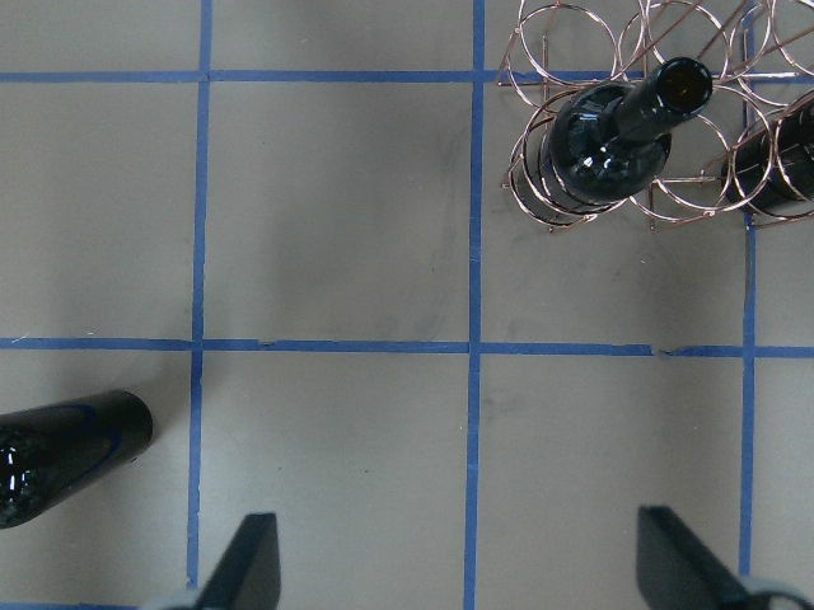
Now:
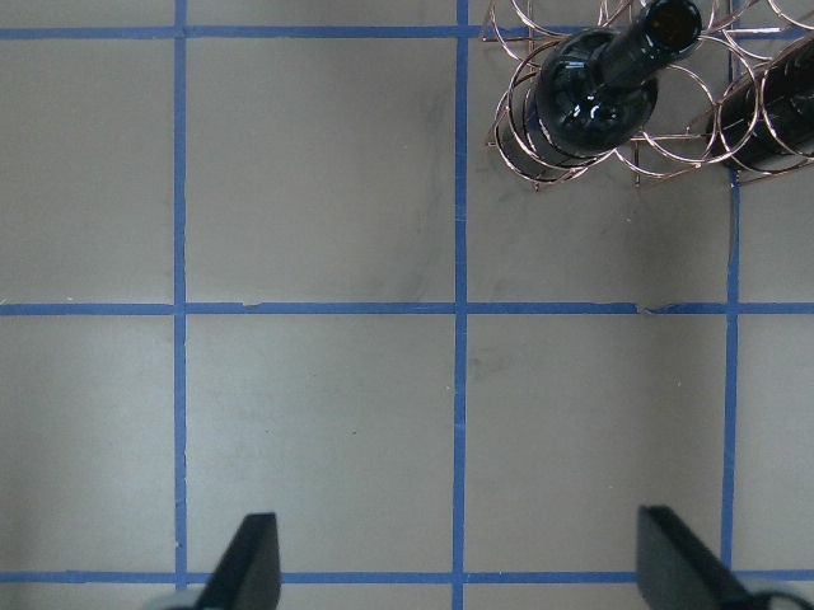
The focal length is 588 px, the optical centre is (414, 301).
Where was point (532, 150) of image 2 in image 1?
[545, 195]
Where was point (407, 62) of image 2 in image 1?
[424, 106]
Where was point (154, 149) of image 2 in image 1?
[176, 188]
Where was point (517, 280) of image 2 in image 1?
[530, 320]
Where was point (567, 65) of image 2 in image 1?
[581, 117]
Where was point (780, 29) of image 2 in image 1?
[795, 74]
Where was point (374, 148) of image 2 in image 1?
[390, 189]
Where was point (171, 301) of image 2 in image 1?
[188, 338]
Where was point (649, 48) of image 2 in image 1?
[660, 109]
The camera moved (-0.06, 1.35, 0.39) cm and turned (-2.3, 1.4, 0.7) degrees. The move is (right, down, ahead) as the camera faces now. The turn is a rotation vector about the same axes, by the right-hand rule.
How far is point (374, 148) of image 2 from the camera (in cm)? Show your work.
Same point in image 1: (390, 189)
Lens distortion: small
Without the rotation = (390, 189) rotated by (2.3, -1.4, -0.7) degrees = (374, 165)
Disparity in y = 165 - 148 = 17 px
Pixels from centre = 165 - 301 = -136 px
Depth = (focal length * move down - pixels from centre * move ahead) / disparity = (588 * 1.35 - (-136) * 0.39) / 17 = (793.8 - (-53.04)) / 17 = 846.84 / 17 = 49.8 cm
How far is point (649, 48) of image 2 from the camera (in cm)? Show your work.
Same point in image 1: (660, 109)
Lens distortion: small
Without the rotation = (660, 109) rotated by (2.3, -1.4, -0.7) degrees = (644, 82)
Disparity in y = 82 - 48 = 34 px
Pixels from centre = 82 - 301 = -219 px
Depth = (focal length * move down - pixels from centre * move ahead) / disparity = (588 * 1.35 - (-219) * 0.39) / 34 = (793.8 - (-85.41)) / 34 = 879.21 / 34 = 25.9 cm
